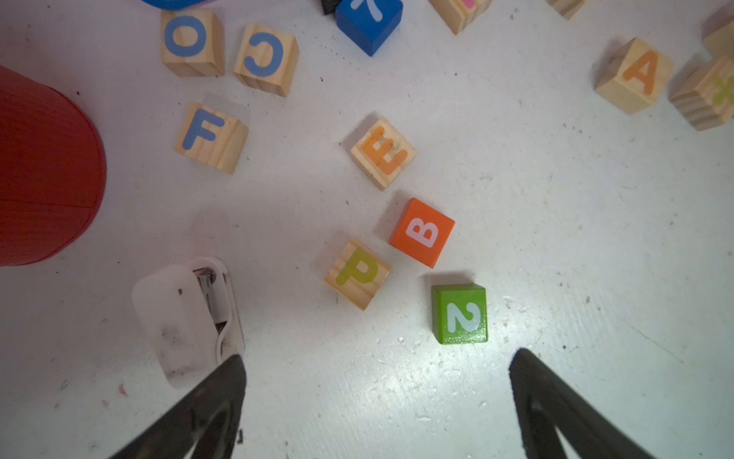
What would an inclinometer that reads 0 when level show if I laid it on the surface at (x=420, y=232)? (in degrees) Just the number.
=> 2
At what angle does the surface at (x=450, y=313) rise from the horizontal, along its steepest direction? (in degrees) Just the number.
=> 2
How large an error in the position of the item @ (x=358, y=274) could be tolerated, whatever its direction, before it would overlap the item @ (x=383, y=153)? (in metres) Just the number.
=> 0.032
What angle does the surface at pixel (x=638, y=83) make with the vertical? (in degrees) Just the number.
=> 86
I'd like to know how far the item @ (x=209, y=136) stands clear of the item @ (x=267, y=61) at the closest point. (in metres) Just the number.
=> 0.022
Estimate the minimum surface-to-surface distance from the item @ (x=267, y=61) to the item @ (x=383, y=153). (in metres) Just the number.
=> 0.052
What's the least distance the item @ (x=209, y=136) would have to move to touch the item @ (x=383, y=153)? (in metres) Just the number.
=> 0.066
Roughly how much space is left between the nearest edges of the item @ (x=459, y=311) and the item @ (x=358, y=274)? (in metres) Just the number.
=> 0.027
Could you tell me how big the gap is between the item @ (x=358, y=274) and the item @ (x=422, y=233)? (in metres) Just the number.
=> 0.010
